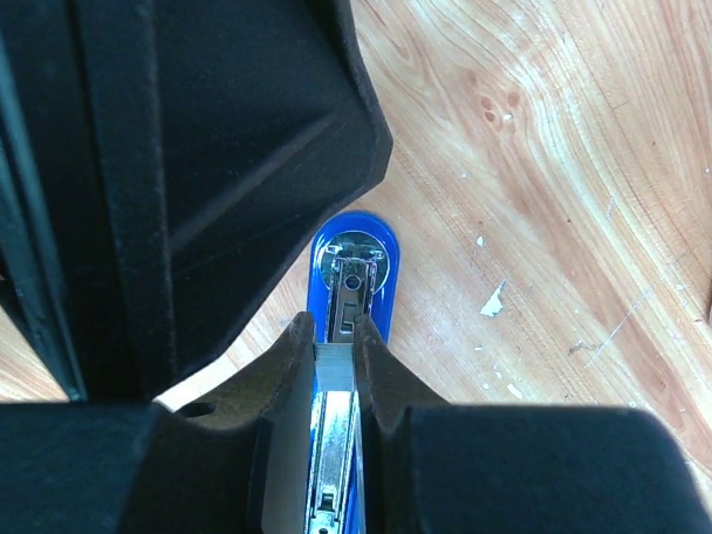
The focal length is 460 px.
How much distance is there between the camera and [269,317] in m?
0.200

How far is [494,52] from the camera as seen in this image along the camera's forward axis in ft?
0.586

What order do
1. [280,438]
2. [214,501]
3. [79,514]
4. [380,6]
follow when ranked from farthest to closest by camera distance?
[380,6], [280,438], [214,501], [79,514]

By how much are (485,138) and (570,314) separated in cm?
8.5

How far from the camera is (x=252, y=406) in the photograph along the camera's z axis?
75mm

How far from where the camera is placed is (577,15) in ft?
0.577

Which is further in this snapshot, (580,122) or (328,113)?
(580,122)

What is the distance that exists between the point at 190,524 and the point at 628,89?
0.209 metres

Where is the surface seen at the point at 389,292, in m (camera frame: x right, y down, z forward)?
(0.014, 0.010, 0.189)

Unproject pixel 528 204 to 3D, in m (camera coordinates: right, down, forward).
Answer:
(0.072, -0.026, 0.189)

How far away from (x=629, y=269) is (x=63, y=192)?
21.2 cm

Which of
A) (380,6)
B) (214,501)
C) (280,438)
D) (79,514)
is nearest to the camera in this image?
(79,514)

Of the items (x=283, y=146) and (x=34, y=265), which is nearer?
(x=34, y=265)

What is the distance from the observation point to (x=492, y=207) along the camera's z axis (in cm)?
19.0

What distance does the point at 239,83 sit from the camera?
2.36 inches

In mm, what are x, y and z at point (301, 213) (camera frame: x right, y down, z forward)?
(-11, -10, 89)

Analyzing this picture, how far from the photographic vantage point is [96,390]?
0.161 feet

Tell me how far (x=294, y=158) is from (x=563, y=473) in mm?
61

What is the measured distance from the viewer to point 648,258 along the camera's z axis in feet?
0.633

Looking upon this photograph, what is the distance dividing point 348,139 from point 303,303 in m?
0.118

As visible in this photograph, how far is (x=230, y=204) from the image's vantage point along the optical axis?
0.192 ft

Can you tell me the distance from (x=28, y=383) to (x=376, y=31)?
218mm

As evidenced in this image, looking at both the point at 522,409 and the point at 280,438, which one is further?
the point at 280,438
